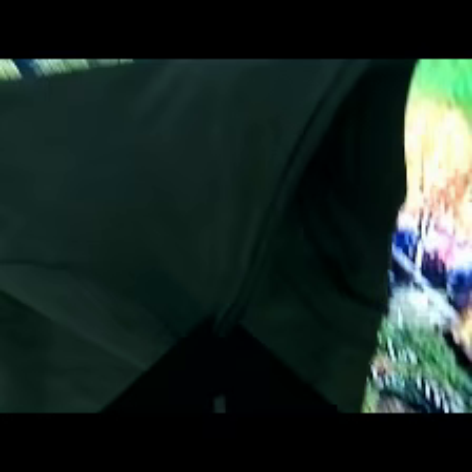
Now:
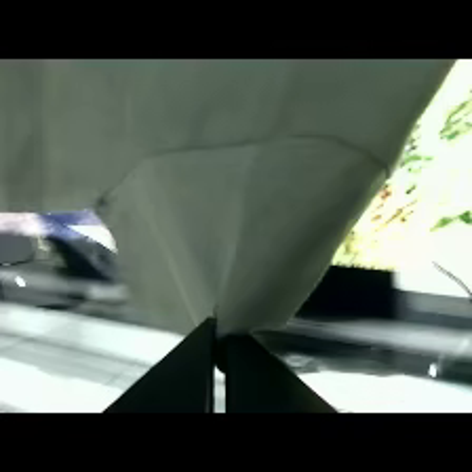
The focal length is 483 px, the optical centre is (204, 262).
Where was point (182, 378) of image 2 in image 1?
on the gripper
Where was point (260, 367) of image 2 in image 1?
on the gripper
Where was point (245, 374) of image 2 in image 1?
on the gripper
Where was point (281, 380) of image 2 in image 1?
on the gripper
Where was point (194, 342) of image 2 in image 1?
on the gripper
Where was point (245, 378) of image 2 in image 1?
on the gripper
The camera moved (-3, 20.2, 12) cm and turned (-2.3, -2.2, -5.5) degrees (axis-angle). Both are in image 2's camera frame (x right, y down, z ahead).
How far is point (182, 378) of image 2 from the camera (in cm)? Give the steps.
In image 1: it moves with the camera, so can't triangulate
Estimated depth ≈ 11.9 cm
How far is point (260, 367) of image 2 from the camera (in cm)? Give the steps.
In image 1: it moves with the camera, so can't triangulate
Estimated depth ≈ 12.4 cm
